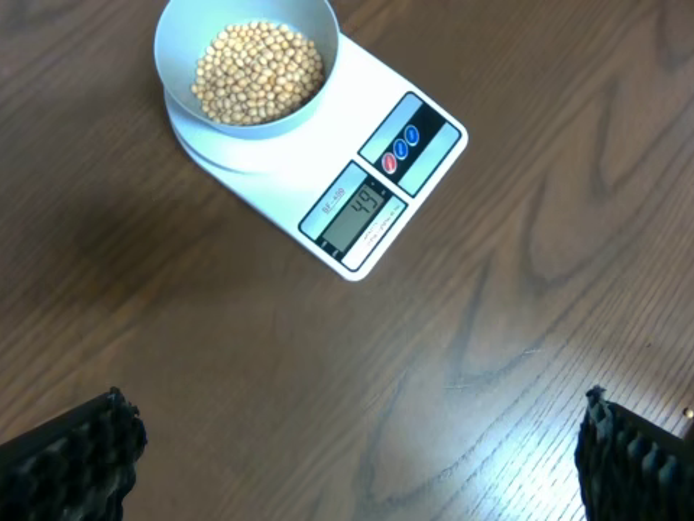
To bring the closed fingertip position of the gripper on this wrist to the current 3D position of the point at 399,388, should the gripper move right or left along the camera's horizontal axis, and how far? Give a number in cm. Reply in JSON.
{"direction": "right", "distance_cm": 3.7}

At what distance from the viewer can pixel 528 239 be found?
1.215 feet

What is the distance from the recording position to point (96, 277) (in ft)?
1.197

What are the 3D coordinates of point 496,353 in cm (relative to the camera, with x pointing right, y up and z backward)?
(11.5, -7.1, -35.5)

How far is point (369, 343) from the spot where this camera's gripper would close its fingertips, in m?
0.263

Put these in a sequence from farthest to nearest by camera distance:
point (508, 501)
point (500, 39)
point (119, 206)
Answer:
1. point (500, 39)
2. point (119, 206)
3. point (508, 501)

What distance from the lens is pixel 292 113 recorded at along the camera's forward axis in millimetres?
332

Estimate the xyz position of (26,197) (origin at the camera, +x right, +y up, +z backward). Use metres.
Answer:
(-0.252, 0.050, -0.376)

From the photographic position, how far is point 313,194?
0.352 meters

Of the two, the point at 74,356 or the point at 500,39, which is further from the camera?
the point at 500,39

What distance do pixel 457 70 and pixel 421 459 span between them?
0.315m

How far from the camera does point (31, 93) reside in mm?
391

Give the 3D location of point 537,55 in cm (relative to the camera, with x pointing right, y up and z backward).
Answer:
(16.5, 17.7, -39.9)

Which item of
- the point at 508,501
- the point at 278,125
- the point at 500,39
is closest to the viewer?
the point at 278,125

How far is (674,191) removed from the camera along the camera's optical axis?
37.8cm

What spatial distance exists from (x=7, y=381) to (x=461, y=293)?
34.5 centimetres

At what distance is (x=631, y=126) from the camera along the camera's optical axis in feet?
1.272

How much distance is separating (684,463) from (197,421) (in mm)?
333

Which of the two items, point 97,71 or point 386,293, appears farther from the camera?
point 97,71

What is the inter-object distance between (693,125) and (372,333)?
0.328m

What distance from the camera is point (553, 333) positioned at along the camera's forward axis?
358 mm

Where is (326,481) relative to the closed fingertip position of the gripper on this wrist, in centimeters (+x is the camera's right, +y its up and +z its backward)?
(-1.7, -12.6, -24.4)

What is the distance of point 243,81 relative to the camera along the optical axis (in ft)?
1.100

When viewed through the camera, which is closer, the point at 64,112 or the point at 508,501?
the point at 508,501

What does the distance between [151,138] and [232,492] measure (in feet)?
0.918

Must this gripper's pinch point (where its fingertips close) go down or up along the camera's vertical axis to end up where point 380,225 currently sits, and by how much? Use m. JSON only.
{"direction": "up", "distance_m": 0.060}
